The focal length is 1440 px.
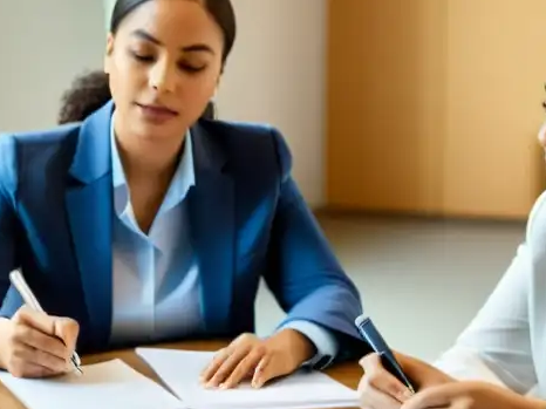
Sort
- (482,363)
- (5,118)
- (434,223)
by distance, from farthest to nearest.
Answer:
(434,223), (5,118), (482,363)

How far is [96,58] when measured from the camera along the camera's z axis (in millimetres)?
4863

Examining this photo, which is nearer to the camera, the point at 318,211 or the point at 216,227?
the point at 216,227

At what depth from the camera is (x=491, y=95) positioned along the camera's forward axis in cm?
651

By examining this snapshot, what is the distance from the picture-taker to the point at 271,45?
6.28 metres

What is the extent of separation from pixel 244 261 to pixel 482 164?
4.21 metres

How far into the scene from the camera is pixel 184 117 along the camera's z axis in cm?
241

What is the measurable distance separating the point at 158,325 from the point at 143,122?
336 mm

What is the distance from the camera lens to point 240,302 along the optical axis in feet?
8.03

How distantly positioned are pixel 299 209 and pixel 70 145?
412 millimetres

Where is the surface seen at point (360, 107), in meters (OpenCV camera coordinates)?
(0.40, -0.45, 6.72)

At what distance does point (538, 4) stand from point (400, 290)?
1.74 metres

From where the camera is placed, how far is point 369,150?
6713 millimetres

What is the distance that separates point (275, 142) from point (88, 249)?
1.35 ft

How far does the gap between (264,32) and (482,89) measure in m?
1.04

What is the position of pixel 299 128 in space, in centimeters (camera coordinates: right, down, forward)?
(12, -34, 655)

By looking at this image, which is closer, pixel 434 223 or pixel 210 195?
pixel 210 195

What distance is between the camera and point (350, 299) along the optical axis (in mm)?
2328

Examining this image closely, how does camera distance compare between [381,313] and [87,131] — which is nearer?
[87,131]

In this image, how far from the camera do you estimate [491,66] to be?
6.49 metres

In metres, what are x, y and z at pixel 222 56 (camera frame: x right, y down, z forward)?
(-0.09, -0.26, 2.52)

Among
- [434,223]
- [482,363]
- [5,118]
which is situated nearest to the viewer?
[482,363]

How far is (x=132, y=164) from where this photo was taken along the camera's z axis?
2.43 meters
